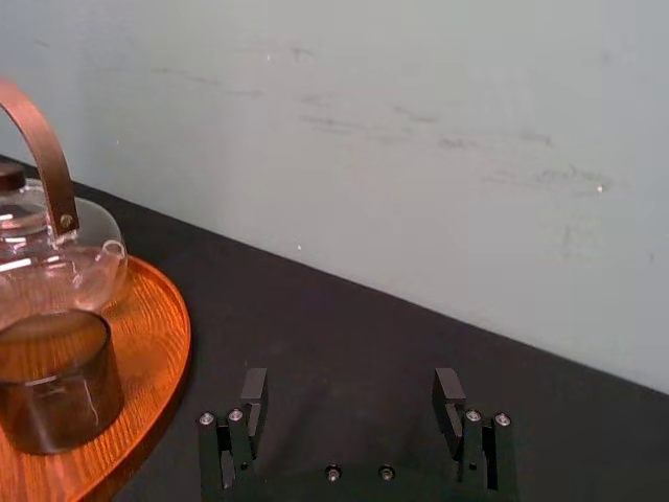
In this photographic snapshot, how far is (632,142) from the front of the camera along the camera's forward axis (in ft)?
0.943

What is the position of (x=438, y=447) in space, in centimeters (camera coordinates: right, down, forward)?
(6.9, 12.9, 27.8)

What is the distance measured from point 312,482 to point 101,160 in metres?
0.591

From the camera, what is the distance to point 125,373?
0.301m

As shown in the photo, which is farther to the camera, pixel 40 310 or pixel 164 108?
pixel 164 108

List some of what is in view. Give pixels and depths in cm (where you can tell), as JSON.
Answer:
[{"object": "tray", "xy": [156, 335], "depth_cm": 33.9}, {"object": "glass", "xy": [48, 388]}]

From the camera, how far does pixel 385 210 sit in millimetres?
402

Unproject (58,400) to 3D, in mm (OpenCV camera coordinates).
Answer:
(-153, 78, 223)

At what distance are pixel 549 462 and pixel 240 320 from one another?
0.263 metres

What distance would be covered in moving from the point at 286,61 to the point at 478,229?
23.8 centimetres

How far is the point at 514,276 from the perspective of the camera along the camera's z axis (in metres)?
0.367

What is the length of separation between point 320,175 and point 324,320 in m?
0.147

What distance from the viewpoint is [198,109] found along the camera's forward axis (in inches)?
18.12

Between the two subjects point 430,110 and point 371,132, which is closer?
point 430,110

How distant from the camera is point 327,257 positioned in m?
0.458

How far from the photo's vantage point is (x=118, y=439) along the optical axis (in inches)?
10.03

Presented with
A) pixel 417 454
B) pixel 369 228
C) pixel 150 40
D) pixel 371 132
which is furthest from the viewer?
pixel 150 40

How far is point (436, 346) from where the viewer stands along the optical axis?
36.8cm
